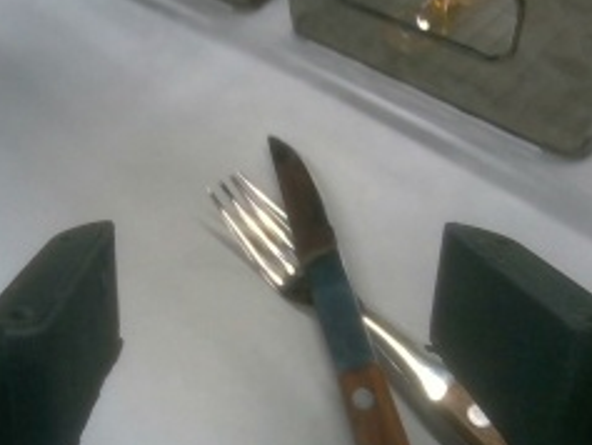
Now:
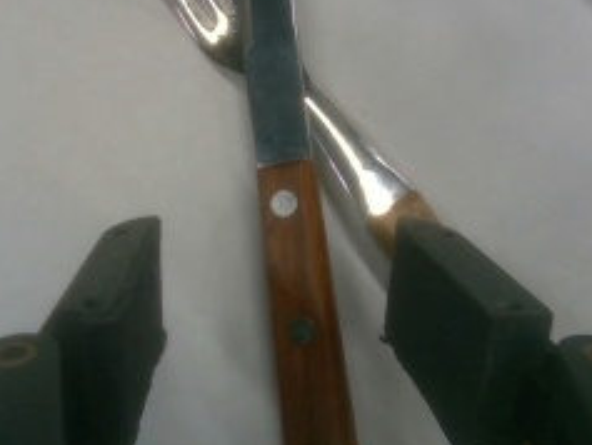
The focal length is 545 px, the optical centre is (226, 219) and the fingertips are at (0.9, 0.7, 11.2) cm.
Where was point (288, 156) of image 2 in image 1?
[359, 362]
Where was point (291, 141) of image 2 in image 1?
[359, 351]
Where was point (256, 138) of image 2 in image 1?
[331, 352]
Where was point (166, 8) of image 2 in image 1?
[249, 268]
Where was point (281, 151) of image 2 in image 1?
[353, 359]
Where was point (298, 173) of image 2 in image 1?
[369, 374]
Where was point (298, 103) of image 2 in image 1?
[359, 322]
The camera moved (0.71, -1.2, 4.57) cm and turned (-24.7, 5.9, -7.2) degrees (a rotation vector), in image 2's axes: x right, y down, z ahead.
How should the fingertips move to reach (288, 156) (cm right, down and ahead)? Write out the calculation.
In image 1: (359, 362)
Lens distortion: small
Without the rotation = (359, 362) rotated by (24.7, -5.9, 7.2) degrees = (294, 134)
Shift in y = 134 − 156 = -22 px
Pixels from centre = 134 − 219 = -85 px
Depth = (focal length × move down − pixels from centre × move ahead) / shift = (545 × (-1.2) − (-85) × 4.57) / (-22) = (-654 − (-388.45)) / (-22) = -265.55 / (-22) = 12.1 cm
Right of the camera = (x − centre x) × depth / focal length = (288 − 226) × 12.1 / 545 = 1.4 cm
Down from the camera = (y − centre y) × depth / focal length = (156 − 219) × 12.1 / 545 = -1.4 cm
From the fingertips = (right, down, depth) − fingertips = (1.4, -1.4, 12.1) − (0.9, 0.7, 11.2) = (0.5, -2.1, 0.9) cm
Between the fingers? maybe
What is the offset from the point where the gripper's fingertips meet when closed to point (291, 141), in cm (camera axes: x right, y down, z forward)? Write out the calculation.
In image 1: (359, 351)
Lens distortion: small
Without the rotation = (359, 351) rotated by (24.7, -5.9, 7.2) degrees = (296, 124)
Shift in y = 124 − 141 = -17 px
Pixels from centre = 124 − 219 = -95 px
Depth = (focal length × move down − pixels from centre × move ahead) / shift = (545 × (-1.2) − (-95) × 4.57) / (-17) = (-654 − (-434.15)) / (-17) = -219.85 / (-17) = 12.9 cm
Right of the camera = (x − centre x) × depth / focal length = (291 − 226) × 12.9 / 545 = 1.5 cm
Down from the camera = (y − centre y) × depth / focal length = (141 − 219) × 12.9 / 545 = -1.8 cm
From the fingertips = (right, down, depth) − fingertips = (1.5, -1.8, 12.9) − (0.9, 0.7, 11.2) = (0.6, -2.5, 1.7) cm
Between the fingers? no
